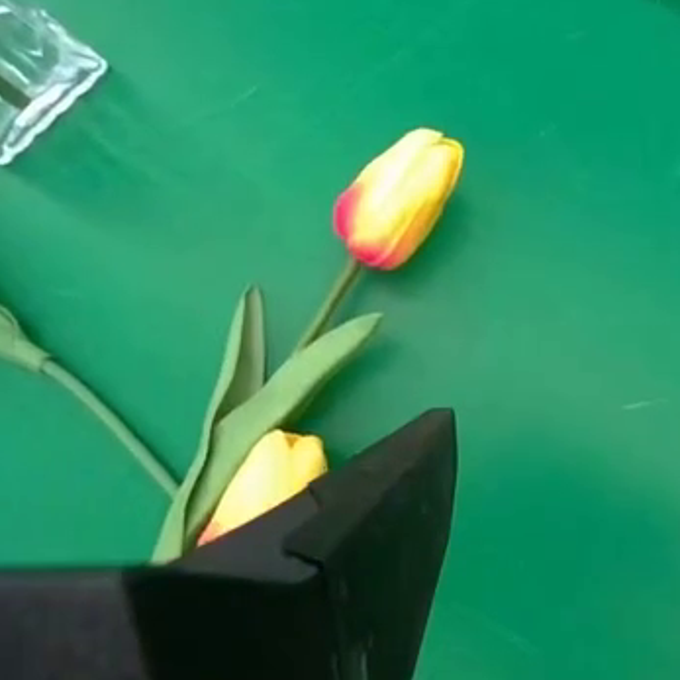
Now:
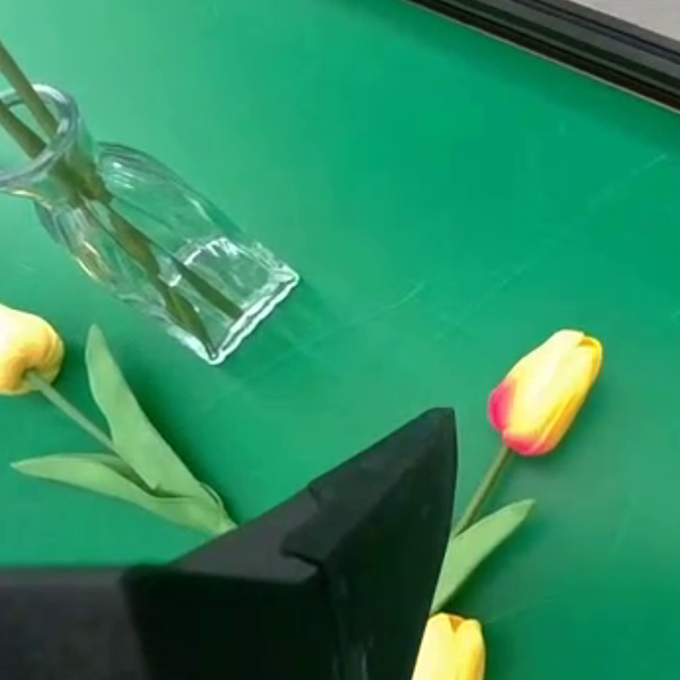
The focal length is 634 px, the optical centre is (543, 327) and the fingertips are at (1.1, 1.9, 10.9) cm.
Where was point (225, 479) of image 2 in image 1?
[18, 295]
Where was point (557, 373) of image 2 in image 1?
[409, 174]
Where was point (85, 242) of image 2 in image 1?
out of view
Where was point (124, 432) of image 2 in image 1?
out of view
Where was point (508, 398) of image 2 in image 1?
[354, 203]
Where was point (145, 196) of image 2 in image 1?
out of view
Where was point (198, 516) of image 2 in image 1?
out of view
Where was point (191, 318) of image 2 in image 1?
out of view
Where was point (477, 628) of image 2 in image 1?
[317, 444]
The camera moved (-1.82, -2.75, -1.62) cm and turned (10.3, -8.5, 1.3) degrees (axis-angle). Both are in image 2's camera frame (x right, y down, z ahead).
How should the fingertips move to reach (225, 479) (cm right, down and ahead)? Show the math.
Match in image 1: (18, 295)
Lens distortion: small
Corrected for the turn = (18, 295) rotated by (-10.3, 8.5, -1.3) degrees = (157, 417)
Shift in x = 157 - 225 = -68 px
Pixels from centre = 157 - 543 = -386 px
Depth = (focal length * move right - pixels from centre * move ahead) / shift = (634 * (-1.82) - (-386) * (-1.62)) / (-68) = (-1153.88 - 625.32) / (-68) = -1779.2 / (-68) = 26.2 cm
Right of the camera = (x - centre x) * depth / focal length = (225 - 543) * 26.2 / 634 = -13.1 cm
Down from the camera = (y - centre y) * depth / focal length = (479 - 327) * 26.2 / 634 = 6.3 cm
From the fingertips = (right, down, depth) - fingertips = (-13.1, 6.3, 26.2) - (1.1, 1.9, 10.9) = (-14.2, 4.4, 15.3) cm
Between the fingers? no
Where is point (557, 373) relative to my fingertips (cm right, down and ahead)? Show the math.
Match in image 1: (409, 174)
Lens distortion: small
Corrected for the turn = (409, 174) rotated by (-10.3, 8.5, -1.3) degrees = (505, 295)
Shift in y = 295 - 373 = -78 px
Pixels from centre = 295 - 327 = -32 px
Depth = (focal length * move down - pixels from centre * move ahead) / shift = (634 * (-2.75) - (-32) * (-1.62)) / (-78) = (-1743.5 - 51.84) / (-78) = -1795.34 / (-78) = 23.0 cm
Right of the camera = (x - centre x) * depth / focal length = (557 - 543) * 23.0 / 634 = 0.5 cm
Down from the camera = (y - centre y) * depth / focal length = (373 - 327) * 23.0 / 634 = 1.7 cm
From the fingertips = (right, down, depth) - fingertips = (0.5, 1.7, 23.0) - (1.1, 1.9, 10.9) = (-0.6, -0.2, 12.1) cm
Between the fingers? no
